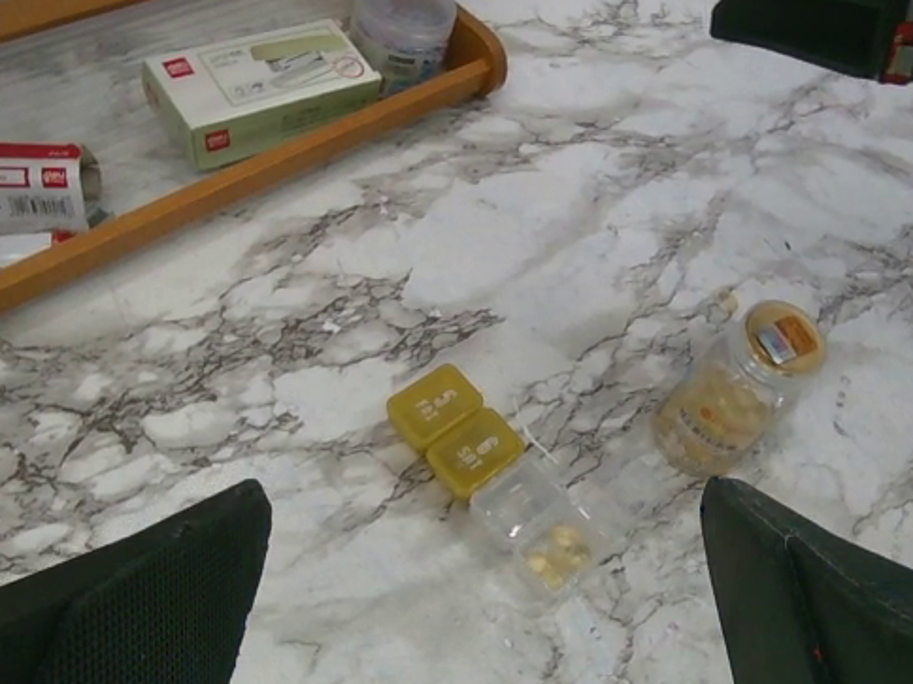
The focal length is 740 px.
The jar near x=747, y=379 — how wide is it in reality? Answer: 4.2 centimetres.
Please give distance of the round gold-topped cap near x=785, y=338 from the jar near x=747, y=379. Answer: 2.3 centimetres.
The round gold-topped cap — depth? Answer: 31.1 centimetres.
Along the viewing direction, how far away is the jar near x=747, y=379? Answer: 31.6 centimetres.
